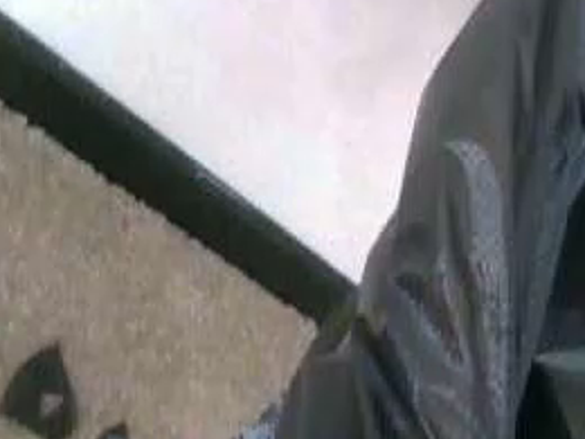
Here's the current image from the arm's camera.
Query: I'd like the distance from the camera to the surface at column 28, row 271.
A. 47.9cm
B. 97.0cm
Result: A
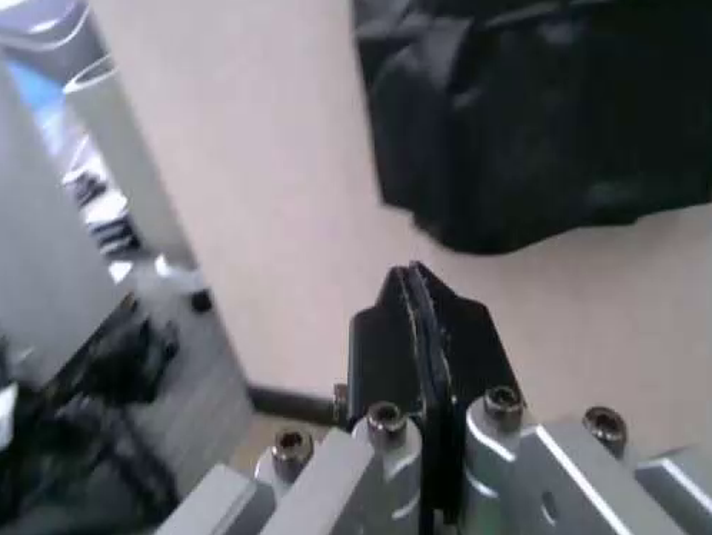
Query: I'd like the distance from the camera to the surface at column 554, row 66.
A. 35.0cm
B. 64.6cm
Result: A
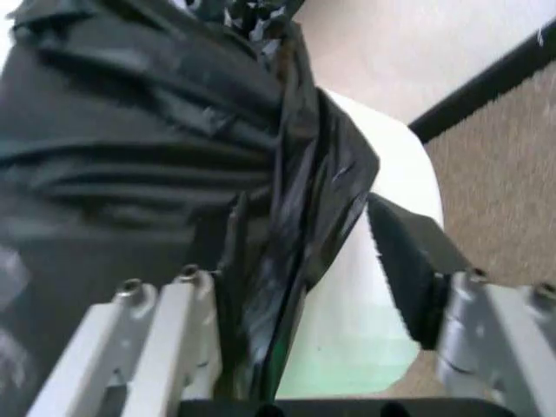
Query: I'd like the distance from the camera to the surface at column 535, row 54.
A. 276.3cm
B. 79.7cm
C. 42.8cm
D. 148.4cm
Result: C
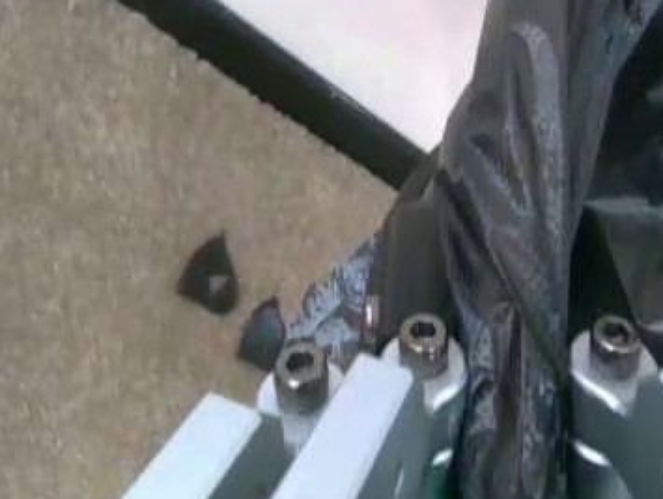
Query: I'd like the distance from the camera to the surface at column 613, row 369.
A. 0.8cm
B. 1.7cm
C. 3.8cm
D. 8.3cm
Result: D
